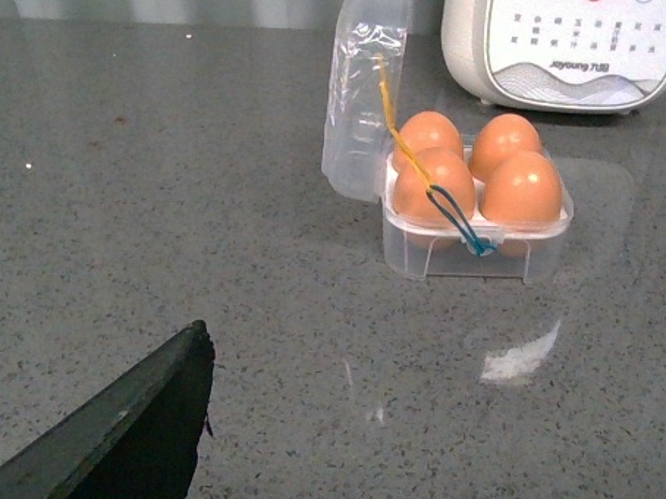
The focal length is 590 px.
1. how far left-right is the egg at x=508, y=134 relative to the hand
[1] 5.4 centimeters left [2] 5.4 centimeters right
[2]
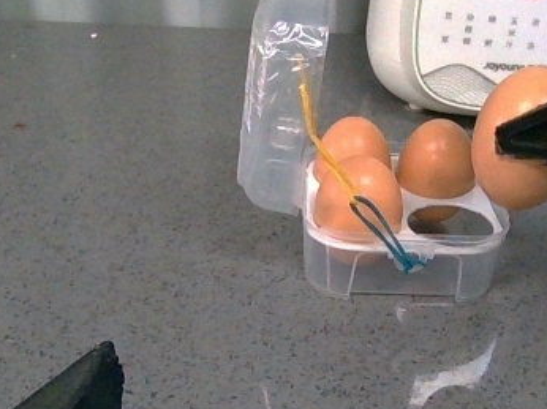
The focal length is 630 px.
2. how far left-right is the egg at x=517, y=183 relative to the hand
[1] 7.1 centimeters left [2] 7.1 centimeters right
[2]
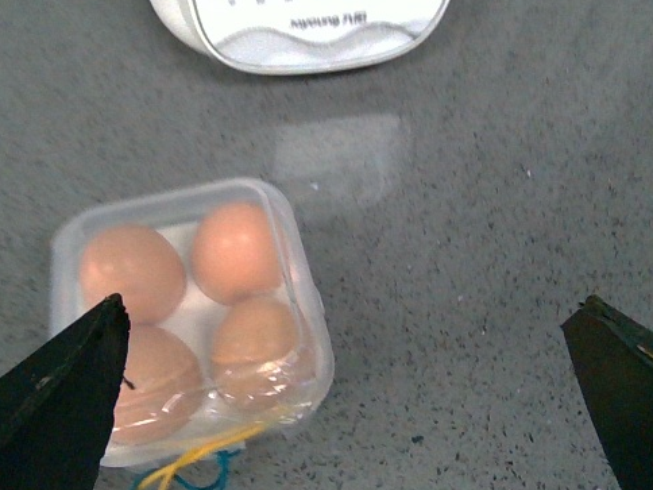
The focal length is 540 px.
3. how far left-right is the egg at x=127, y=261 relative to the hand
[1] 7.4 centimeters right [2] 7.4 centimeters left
[2]
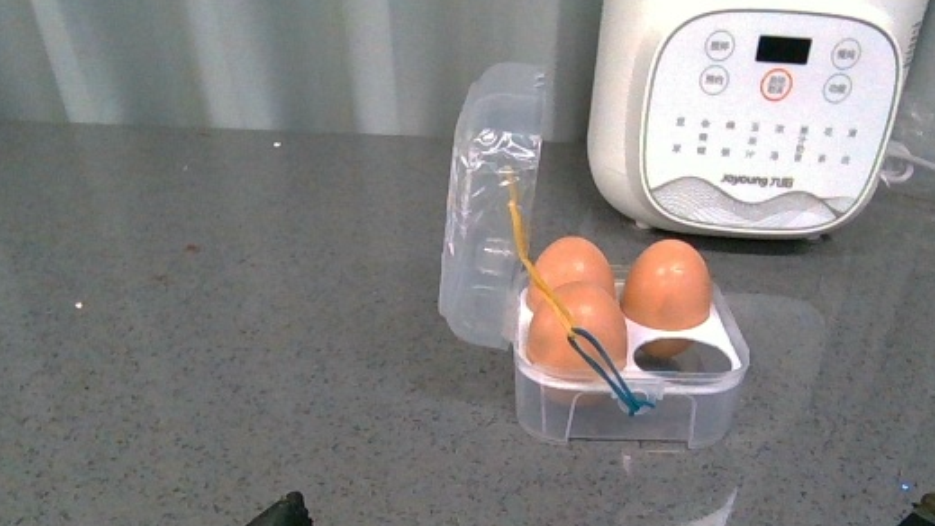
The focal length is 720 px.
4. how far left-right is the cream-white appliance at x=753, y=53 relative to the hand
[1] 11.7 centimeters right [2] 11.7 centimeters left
[1]
